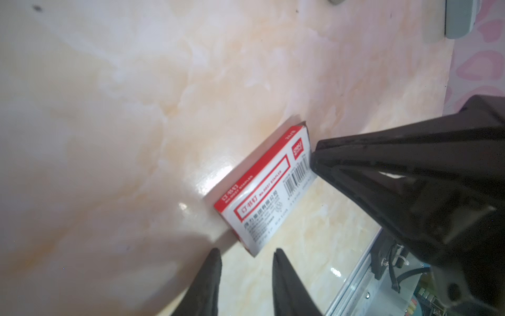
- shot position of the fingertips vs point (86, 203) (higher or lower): lower
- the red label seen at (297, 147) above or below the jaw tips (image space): above
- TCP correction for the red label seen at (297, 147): right 3.4 cm / up 4.3 cm
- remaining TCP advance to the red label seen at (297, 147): 4.1 cm
